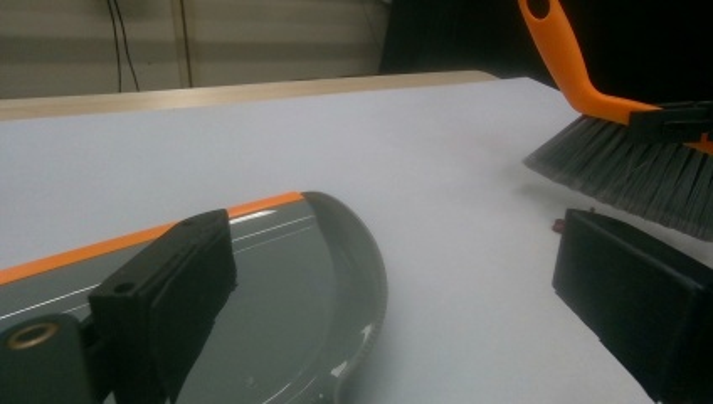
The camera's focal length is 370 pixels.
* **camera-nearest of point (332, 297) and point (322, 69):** Point (332, 297).
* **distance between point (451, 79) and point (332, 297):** 527 mm.
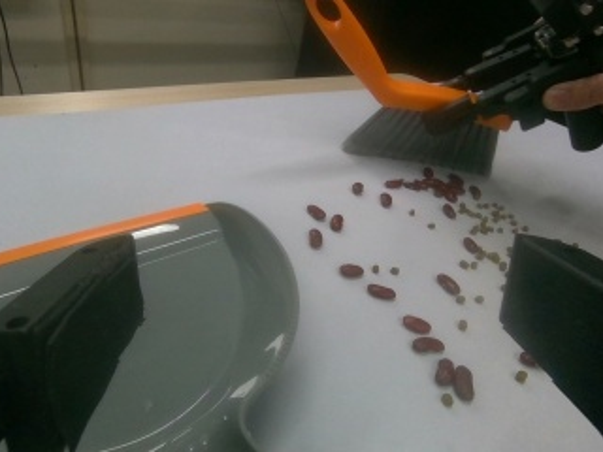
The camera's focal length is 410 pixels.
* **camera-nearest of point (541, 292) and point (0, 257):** Point (541, 292).
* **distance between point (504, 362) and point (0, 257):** 262 mm.
